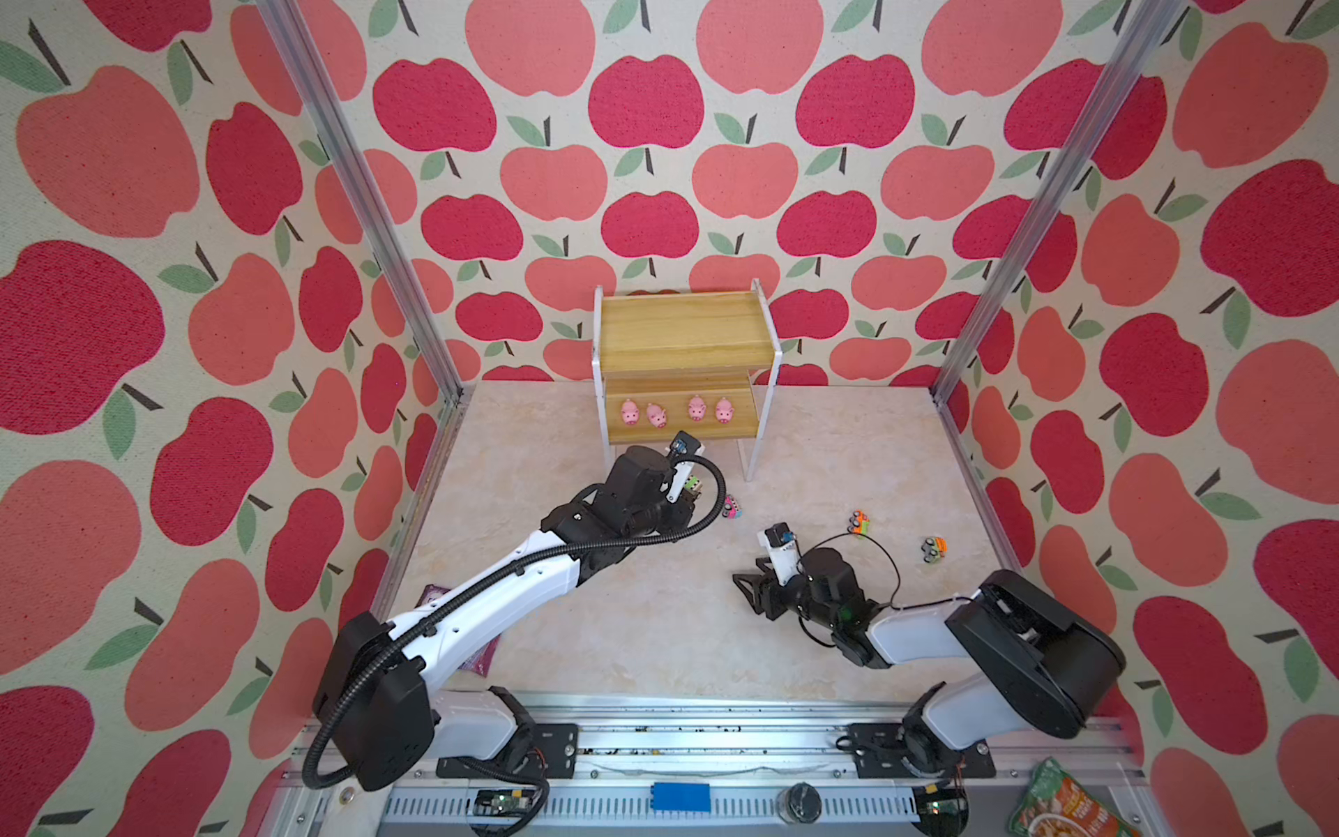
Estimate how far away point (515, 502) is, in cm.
104.6
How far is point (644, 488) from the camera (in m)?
0.602
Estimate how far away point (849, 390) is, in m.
1.246
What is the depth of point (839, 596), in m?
0.699
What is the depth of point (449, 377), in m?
1.219
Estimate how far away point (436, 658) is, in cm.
42.8
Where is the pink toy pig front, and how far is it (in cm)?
(724, 409), 95.0 cm
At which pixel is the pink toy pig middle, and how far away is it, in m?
(657, 416), 0.936 m
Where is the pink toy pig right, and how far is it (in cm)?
(630, 413), 94.3 cm
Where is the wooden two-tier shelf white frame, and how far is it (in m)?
(671, 367), 0.802 m
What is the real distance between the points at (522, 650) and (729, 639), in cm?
34.6
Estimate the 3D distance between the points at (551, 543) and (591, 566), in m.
0.053
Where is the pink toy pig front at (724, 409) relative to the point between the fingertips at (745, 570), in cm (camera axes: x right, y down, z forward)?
-3.4, -28.9, 4.3
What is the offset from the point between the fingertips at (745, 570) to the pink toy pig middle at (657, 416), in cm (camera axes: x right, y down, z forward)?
-15.8, -27.5, 2.9
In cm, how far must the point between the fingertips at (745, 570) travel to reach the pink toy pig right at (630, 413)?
35.2
